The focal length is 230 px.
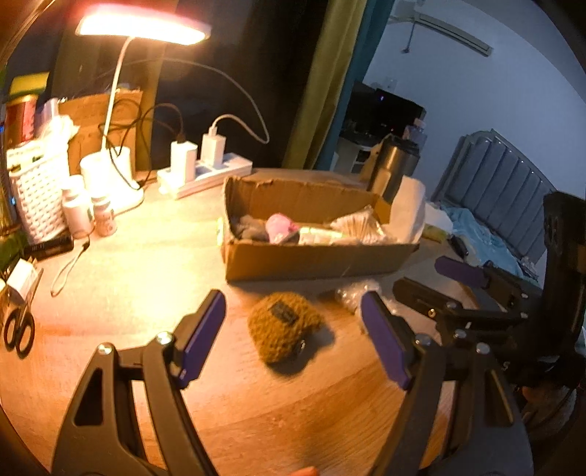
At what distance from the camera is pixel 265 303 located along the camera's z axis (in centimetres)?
19.7

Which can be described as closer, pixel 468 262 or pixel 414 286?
pixel 414 286

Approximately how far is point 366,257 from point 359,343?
10.2 cm

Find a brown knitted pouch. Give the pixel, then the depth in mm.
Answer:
[284, 325], 182 mm

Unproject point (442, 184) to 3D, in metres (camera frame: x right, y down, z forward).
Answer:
(1.415, -0.489, 1.721)

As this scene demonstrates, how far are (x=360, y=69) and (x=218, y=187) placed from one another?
4.926ft

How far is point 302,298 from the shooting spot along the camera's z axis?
0.210 m

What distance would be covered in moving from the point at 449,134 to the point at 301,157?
5.193ft

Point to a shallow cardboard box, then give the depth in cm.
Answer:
[311,260], 23.6 cm

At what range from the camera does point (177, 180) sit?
12.76 inches

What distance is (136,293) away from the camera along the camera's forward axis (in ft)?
0.613

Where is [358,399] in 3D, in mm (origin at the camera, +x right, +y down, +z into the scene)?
(63, 152, 163)

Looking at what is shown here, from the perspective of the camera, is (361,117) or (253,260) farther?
(361,117)

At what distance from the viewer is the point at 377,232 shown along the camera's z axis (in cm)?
31.0

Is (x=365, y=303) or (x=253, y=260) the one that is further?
(x=253, y=260)

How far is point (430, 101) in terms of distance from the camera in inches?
57.36

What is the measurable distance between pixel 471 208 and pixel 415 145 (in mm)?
1873

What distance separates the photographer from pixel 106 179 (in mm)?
238

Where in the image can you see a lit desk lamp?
[143, 27]

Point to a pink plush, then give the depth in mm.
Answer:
[279,223], 288 mm

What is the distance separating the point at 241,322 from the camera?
0.204m
